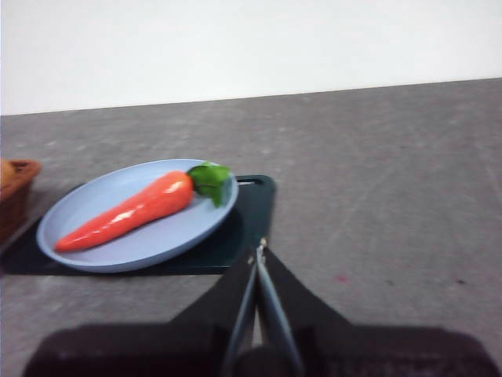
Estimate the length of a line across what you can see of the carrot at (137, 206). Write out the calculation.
Actual size ≈ 14.8 cm
Opposite edges: (82, 225), (225, 178)
Size in the image = √((225 - 82)² + (225 - 178)²) = 151 px
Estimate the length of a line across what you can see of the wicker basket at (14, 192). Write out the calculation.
Actual size ≈ 9.6 cm
Opposite edges: (2, 241), (26, 159)
Size in the image = √((26 - 2)² + (241 - 159)²) = 85 px
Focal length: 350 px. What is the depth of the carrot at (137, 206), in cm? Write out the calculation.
Distance from the camera = focal length × actual size / size in the image = 350 × 14.8 / 151 = 34.3 cm
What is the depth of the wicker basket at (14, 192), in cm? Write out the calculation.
Distance from the camera = focal length × actual size / size in the image = 350 × 9.6 / 85 = 39.5 cm
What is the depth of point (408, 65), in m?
0.706
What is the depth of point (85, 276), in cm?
32.9
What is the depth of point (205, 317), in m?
0.081
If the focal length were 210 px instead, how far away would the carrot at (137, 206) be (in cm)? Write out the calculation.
Distance from the camera = focal length × actual size / size in the image = 210 × 14.8 / 151 = 20.6 cm
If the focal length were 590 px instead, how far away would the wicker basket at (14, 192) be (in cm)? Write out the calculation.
Distance from the camera = focal length × actual size / size in the image = 590 × 9.6 / 85 = 66.6 cm
